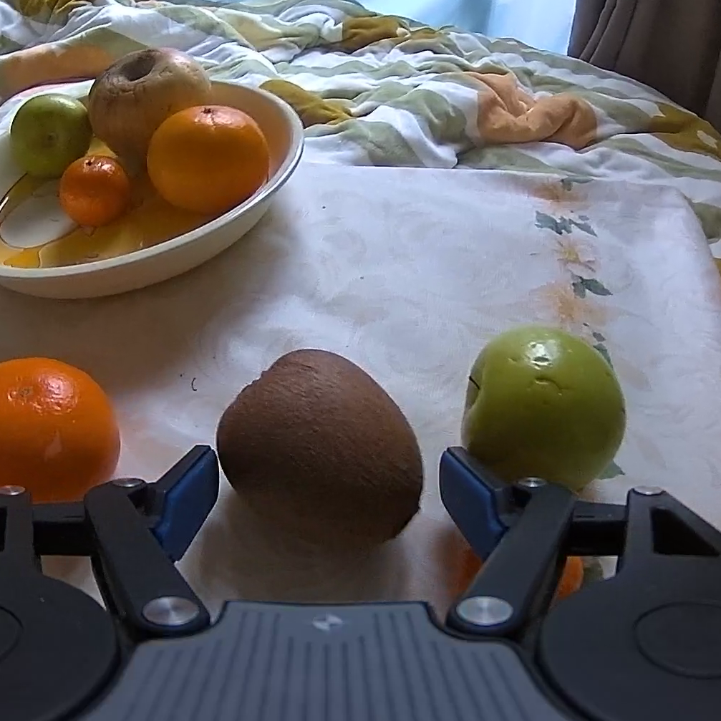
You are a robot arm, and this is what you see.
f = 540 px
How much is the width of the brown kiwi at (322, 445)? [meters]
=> About 0.05 m, judging by the image.
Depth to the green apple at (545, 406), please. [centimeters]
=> The green apple at (545, 406) sits about 14 cm away.
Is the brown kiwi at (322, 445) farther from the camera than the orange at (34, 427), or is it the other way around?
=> The orange is the farther one.
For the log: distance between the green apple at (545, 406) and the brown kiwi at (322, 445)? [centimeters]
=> Roughly 7 cm in a straight line.
